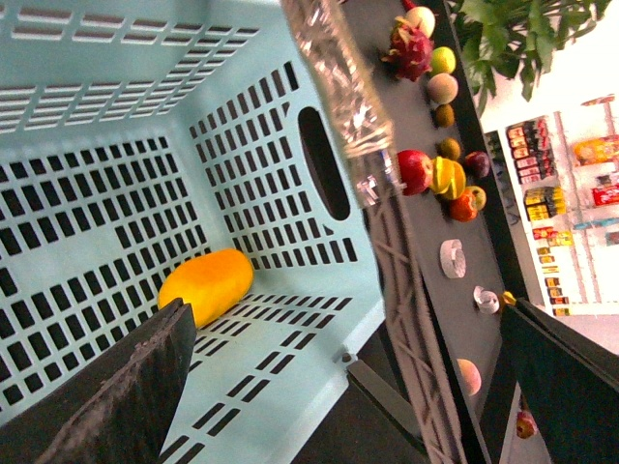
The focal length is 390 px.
nearer the camera? the spot at 215,300 or the spot at 440,167
Answer in a sentence. When the spot at 215,300 and the spot at 440,167 are compared by distance to the camera, the closer is the spot at 215,300.
Which object, the spot at 279,131 or the spot at 529,317, has more distance to the camera? Answer in a sentence. Out of the spot at 279,131 and the spot at 529,317, the one further from the camera is the spot at 279,131.
If I'm looking through this camera, how far away is the spot at 214,333, in meters? A rough figure will do. Answer in a sentence. From the viewpoint of this photo, the spot at 214,333 is 0.36 metres away.
Work out how far the spot at 149,256 is from the camera's viewpoint. I need it in meters. A rough figure will do. Answer in a sentence. The spot at 149,256 lies at roughly 0.38 metres from the camera.
What is the distance between the camera and the spot at 341,301, in meters? A rough figure will do. Answer in a sentence. The depth of the spot at 341,301 is 0.36 metres.
